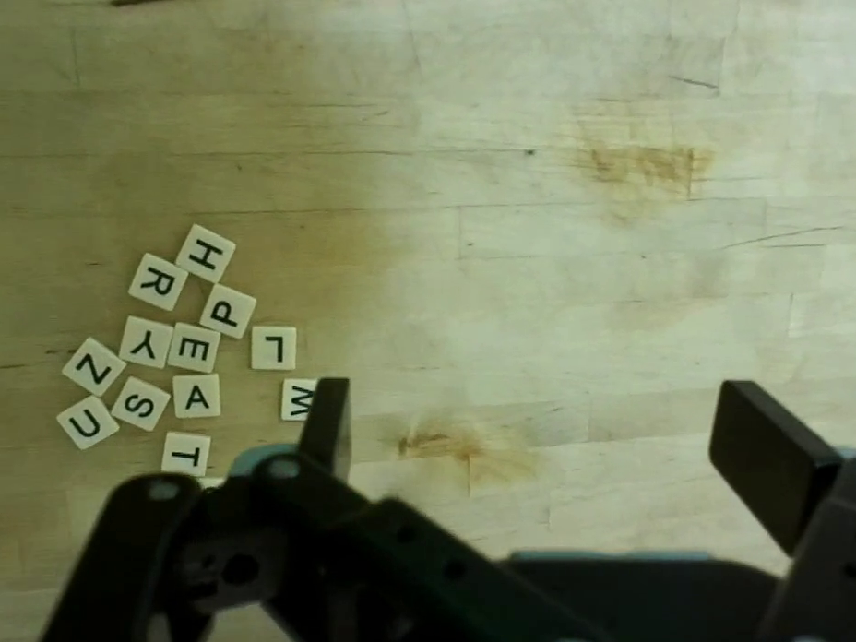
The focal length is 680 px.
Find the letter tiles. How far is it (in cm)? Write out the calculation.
Pixel: (195, 349)
Edges: (171, 343), (216, 353)
Span in the image = sqrt((216 - 171)**2 + (353 - 343)**2) = 46 px
Real span ~ 1.9 cm
Distance from the camera = focal length * real span / span in the image = 680 * 1.9 / 46 = 28.1 cm
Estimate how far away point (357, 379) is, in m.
0.307
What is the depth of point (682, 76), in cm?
30.0
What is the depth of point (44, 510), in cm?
29.6
